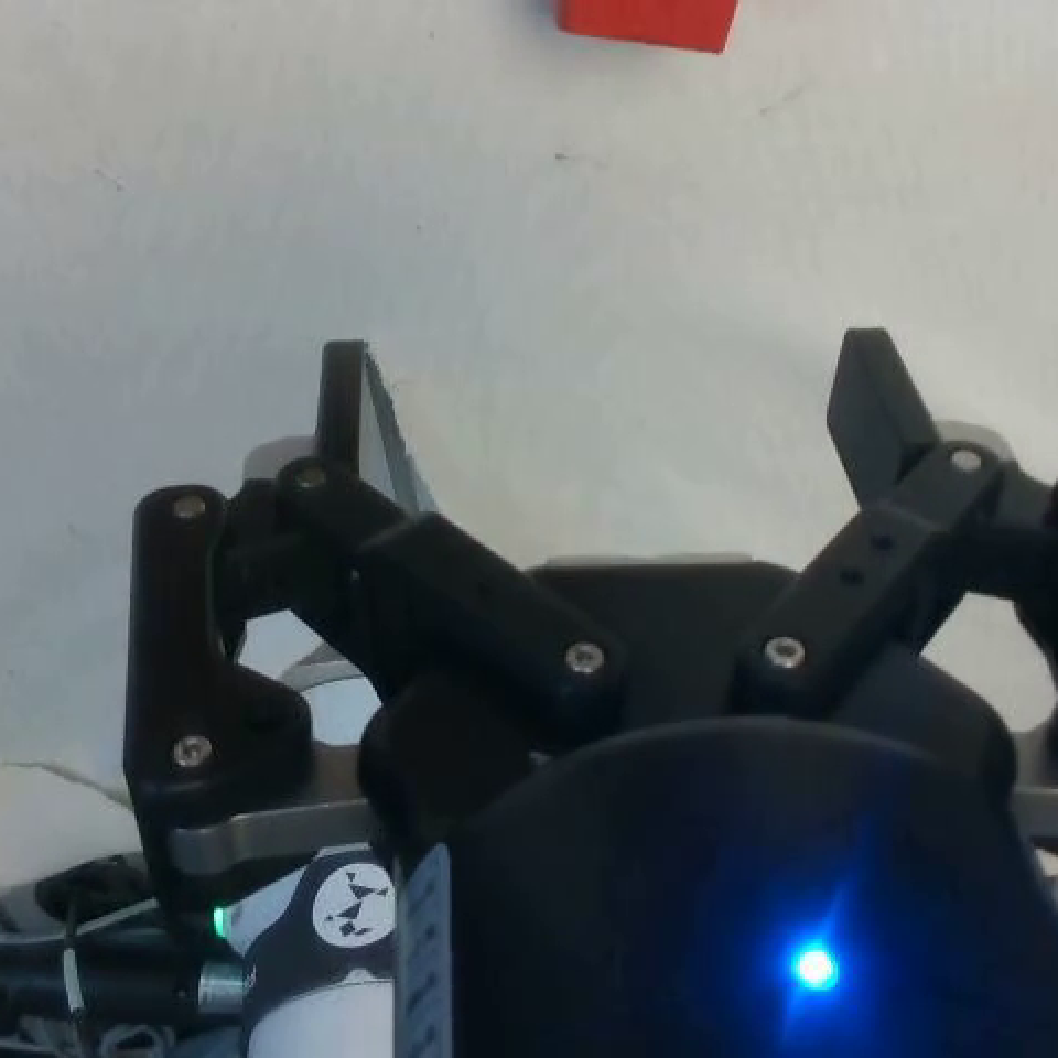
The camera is 16.5 inches above the table.
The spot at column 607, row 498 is 0.0 inches above the table.
